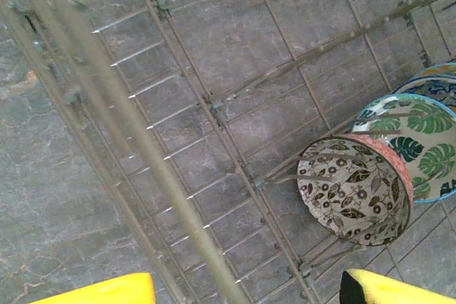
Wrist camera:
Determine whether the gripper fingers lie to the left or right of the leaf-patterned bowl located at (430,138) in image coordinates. left
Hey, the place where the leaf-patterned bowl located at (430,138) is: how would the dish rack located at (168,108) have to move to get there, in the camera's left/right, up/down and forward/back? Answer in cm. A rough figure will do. right: 28 cm, down: 3 cm, forward: 3 cm
